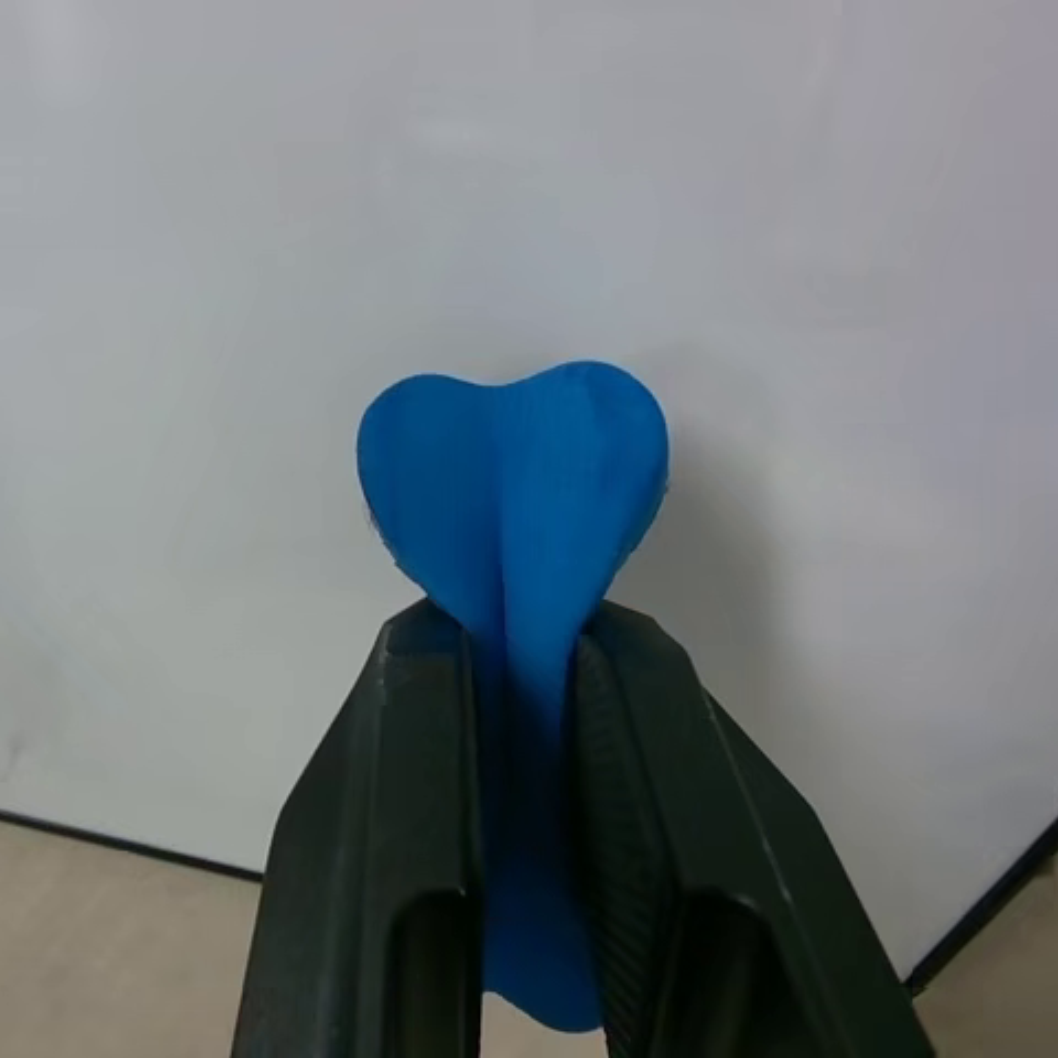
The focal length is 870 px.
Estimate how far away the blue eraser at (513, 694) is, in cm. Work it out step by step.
Actual size ≈ 6.3 cm
Edges: (513, 382), (513, 1001)
Apparent size = 1001 − 382 = 619 px
Depth = focal length × actual size / apparent size = 870 × 6.3 / 619 = 8.9 cm
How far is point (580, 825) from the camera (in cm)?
7.6
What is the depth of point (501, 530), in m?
0.09
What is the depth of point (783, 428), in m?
0.11
